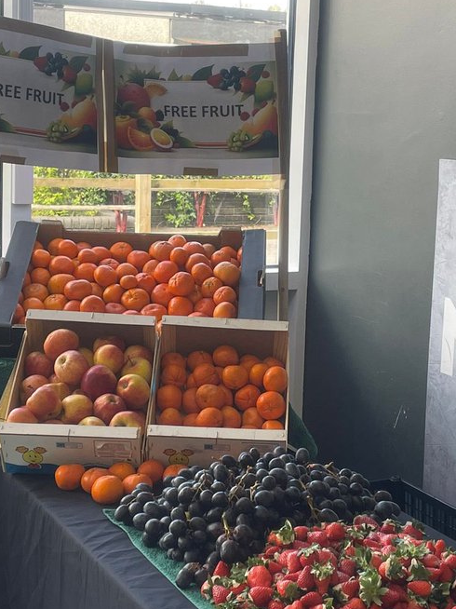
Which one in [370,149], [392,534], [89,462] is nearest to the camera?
[392,534]

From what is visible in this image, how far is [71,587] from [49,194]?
5.94ft

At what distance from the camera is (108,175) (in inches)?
146

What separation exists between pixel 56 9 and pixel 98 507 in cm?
198

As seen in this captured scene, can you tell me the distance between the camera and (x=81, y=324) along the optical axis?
2.72 m

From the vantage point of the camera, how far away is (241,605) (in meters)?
1.72

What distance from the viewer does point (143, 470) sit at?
2.38 metres

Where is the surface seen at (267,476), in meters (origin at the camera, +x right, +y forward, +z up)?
(0.08, 2.04, -0.33)

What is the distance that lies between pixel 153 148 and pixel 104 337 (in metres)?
0.66

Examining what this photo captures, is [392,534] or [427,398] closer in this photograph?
[392,534]

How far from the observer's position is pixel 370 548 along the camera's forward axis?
179 centimetres

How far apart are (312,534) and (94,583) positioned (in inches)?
17.7

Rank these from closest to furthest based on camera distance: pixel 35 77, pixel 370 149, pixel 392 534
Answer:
1. pixel 392 534
2. pixel 35 77
3. pixel 370 149

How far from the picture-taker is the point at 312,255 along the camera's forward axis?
13.0 ft

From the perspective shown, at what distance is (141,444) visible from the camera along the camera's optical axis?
244 cm

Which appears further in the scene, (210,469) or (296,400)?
(296,400)

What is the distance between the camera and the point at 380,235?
11.4ft

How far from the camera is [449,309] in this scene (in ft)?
10.1

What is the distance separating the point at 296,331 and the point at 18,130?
4.89 ft

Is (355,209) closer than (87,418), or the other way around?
(87,418)

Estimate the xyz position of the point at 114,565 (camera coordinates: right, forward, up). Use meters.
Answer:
(-0.21, 1.99, -0.49)

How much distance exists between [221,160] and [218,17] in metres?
0.98

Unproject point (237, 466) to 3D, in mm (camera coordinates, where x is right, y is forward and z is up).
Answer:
(21, 2196, -335)
